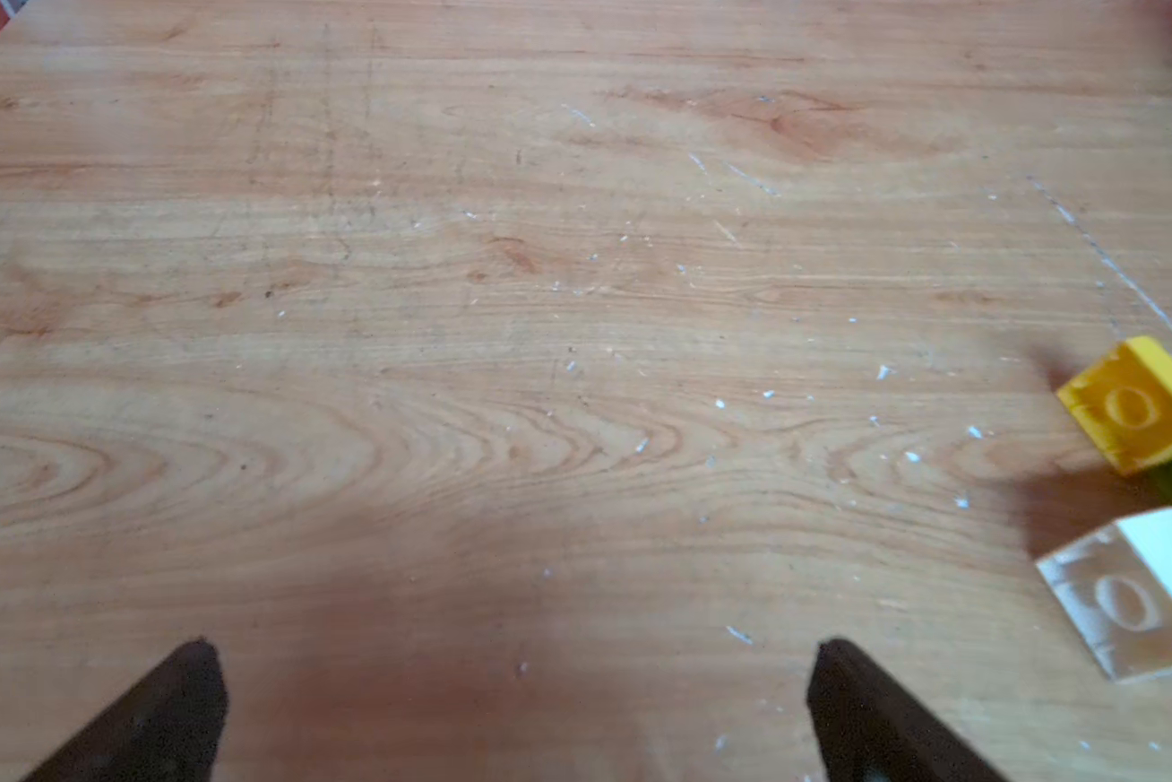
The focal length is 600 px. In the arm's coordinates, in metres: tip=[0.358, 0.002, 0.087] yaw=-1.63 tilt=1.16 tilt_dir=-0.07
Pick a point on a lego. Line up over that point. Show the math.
Lego: pixel (1139, 404)
Spot straight below the gripper: (507, 742)
Gap right in the picture ≈ 0.201 m
Gap up in the picture ≈ 0.083 m
Picture right, in the arm's axes = (cos(yaw), sin(yaw)) = (cos(-1.63), sin(-1.63)) = (-0.059, -0.998)
Picture up, in the arm's axes = (-sin(yaw), cos(yaw)) = (0.998, -0.059)
Move = gap right * picture right + gap up * picture up = 0.201 * (-0.059, -0.998) + 0.083 * (0.998, -0.059) = (0.071, -0.205) m
Target = tip + move = (0.358, 0.002) + (0.071, -0.205) = (0.429, -0.203) m
Length of the move = sqrt(0.071^2 + (-0.205)^2) = 0.217 m
Lined up before the move (within 0.02 m)? 0.217 >= 0.02, so no
